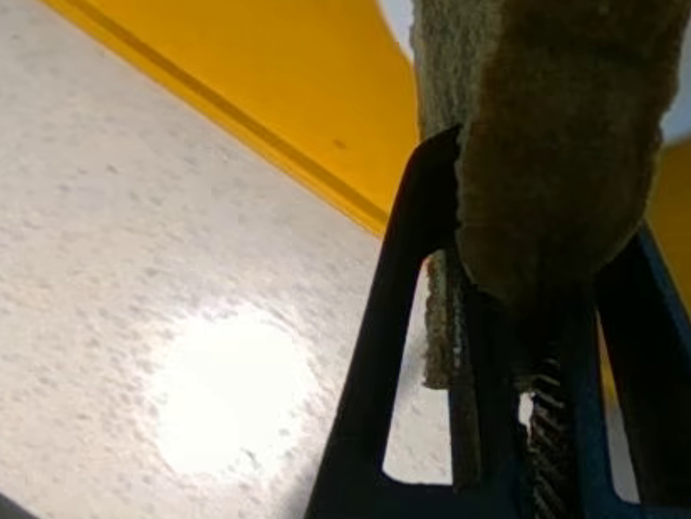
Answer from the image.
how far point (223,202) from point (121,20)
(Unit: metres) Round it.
0.10 m

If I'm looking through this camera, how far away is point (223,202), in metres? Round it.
0.50 m

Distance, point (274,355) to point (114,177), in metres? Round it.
0.11 m

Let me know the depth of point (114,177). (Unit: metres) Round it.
0.51 m

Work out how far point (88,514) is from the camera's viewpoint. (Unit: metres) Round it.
0.50 m

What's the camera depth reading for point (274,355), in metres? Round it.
0.50 m

